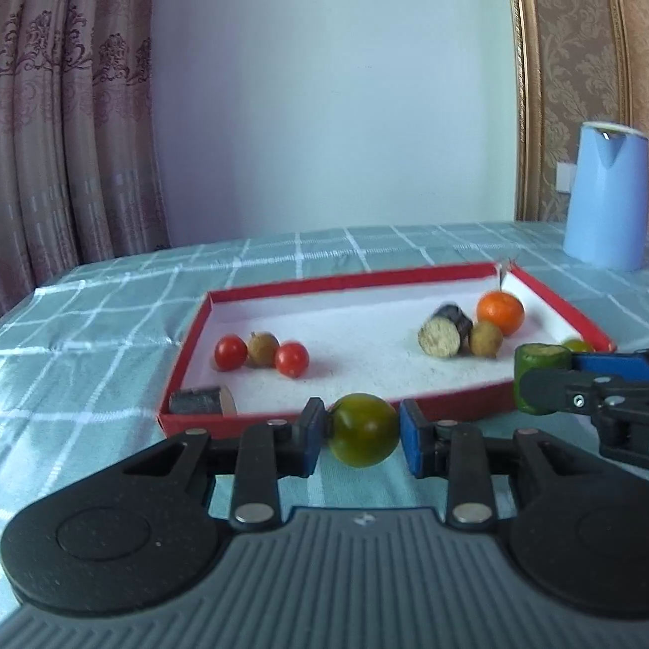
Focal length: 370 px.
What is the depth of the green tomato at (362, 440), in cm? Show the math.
True span ≈ 3.1 cm
Edge pixels: (361, 468), (366, 393)
Span in the image = √((366 - 361)² + (468 - 393)²) = 75 px
Depth = focal length · true span / span in the image = 370 · 3.1 / 75 = 15.3 cm
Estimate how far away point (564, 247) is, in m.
0.574
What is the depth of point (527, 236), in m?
0.653
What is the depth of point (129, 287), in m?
0.461
